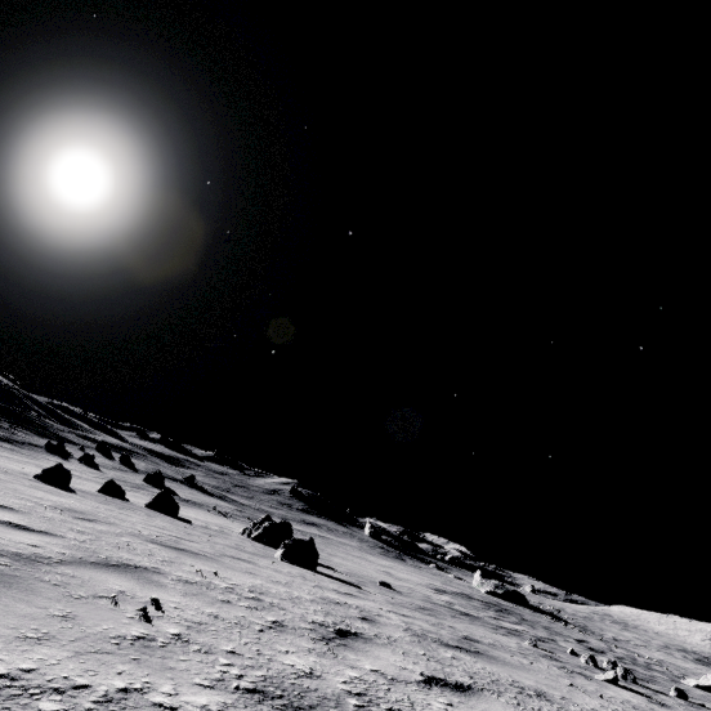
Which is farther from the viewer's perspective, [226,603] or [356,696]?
[226,603]

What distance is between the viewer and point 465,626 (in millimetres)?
9045

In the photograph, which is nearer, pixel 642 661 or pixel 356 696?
pixel 356 696

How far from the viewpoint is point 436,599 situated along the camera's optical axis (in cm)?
1852

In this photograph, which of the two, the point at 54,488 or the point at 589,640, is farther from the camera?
the point at 589,640

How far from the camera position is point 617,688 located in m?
6.78

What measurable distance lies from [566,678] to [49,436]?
50.5 m

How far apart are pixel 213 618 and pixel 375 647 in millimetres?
1680

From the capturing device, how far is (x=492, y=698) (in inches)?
129

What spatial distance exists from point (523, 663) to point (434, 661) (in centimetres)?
281

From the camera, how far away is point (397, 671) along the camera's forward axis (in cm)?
313

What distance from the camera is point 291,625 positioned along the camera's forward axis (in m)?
3.47

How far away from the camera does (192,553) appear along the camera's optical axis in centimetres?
579

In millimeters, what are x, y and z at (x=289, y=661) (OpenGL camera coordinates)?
(-428, -1957, -2508)

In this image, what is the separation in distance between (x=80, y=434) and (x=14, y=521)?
194ft

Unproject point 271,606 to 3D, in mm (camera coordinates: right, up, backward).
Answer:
(-858, -2537, -3977)

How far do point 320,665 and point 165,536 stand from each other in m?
5.25

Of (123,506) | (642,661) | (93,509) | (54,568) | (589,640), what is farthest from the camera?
(589,640)

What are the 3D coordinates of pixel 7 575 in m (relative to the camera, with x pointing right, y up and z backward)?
(-2.12, -1.35, -2.33)

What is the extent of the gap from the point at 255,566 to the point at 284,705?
18.4 feet

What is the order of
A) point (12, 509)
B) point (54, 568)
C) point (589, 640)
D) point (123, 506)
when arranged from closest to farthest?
point (54, 568) → point (12, 509) → point (123, 506) → point (589, 640)

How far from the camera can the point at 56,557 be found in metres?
3.10

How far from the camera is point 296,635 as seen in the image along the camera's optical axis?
319 cm
